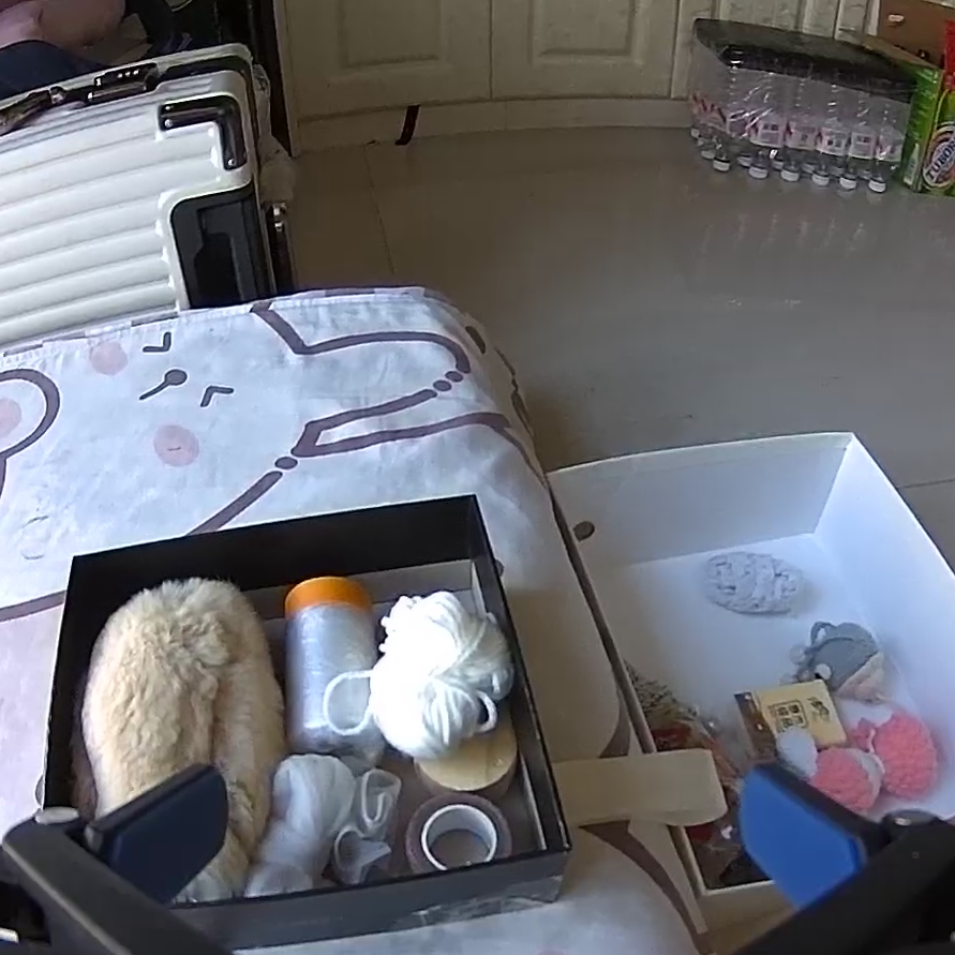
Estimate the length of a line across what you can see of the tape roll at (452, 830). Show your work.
Real size ≈ 4.1 cm
Edge pixels: (405, 840), (505, 820)
Size in the image = √((505 − 405)² + (840 − 820)²) = 102 px
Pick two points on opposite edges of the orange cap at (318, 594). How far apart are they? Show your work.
Real size ≈ 3.7 cm
Edge pixels: (287, 597), (366, 591)
Size in the image = √((366 − 287)² + (597 − 591)²) = 79 px
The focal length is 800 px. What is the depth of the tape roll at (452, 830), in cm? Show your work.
Depth = focal length × real size ÷ size in the image = 800 × 4.1 ÷ 102 = 32.2 cm
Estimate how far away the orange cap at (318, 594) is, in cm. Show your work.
Depth = focal length × real size ÷ size in the image = 800 × 3.7 ÷ 79 = 37.5 cm
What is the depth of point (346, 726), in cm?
32.0
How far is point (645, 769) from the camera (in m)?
0.366
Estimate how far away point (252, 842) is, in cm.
28.8
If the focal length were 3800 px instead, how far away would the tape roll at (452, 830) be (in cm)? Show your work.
Depth = focal length × real size ÷ size in the image = 3800 × 4.1 ÷ 102 = 152.7 cm
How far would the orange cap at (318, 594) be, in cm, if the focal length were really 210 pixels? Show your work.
Depth = focal length × real size ÷ size in the image = 210 × 3.7 ÷ 79 = 9.8 cm
